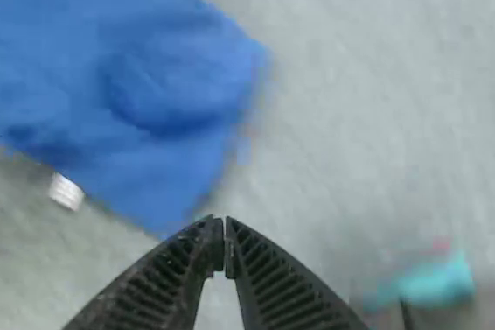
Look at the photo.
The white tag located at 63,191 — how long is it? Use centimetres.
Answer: 2.1 cm
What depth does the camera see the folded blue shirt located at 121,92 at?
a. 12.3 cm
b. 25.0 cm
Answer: b. 25.0 cm
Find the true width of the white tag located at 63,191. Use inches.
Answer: 0.6 in
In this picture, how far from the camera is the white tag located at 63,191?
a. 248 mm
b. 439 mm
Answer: a. 248 mm
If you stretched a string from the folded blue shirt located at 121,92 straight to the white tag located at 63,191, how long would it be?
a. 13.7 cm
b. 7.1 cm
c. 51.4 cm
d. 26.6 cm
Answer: b. 7.1 cm
